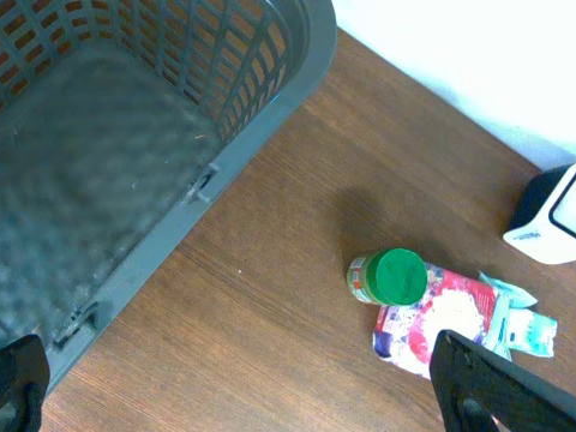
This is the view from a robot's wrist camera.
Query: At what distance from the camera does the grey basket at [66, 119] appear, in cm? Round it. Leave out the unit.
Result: 47
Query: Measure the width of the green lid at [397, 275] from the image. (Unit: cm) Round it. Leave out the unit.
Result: 7
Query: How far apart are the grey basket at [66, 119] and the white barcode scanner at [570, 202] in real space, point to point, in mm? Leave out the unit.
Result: 660
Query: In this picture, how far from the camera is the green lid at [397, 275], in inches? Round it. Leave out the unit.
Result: 18
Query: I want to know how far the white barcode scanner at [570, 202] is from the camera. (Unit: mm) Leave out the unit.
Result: 516
